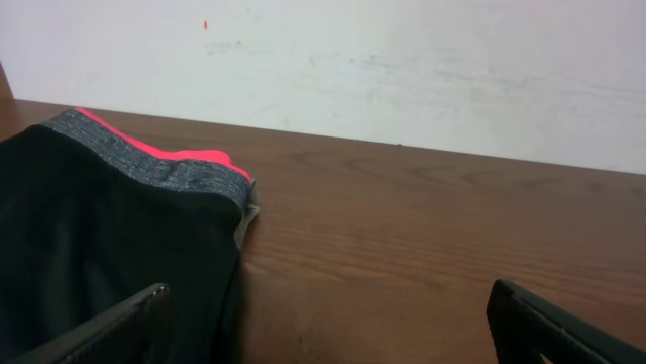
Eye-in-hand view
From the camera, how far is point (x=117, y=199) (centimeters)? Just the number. 23.5
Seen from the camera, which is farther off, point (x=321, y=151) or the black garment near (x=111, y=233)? point (x=321, y=151)
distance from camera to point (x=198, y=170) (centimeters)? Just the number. 27.8
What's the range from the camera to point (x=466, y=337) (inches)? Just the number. 11.2
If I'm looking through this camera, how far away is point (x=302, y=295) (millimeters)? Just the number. 302
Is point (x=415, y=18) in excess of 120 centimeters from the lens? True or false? false
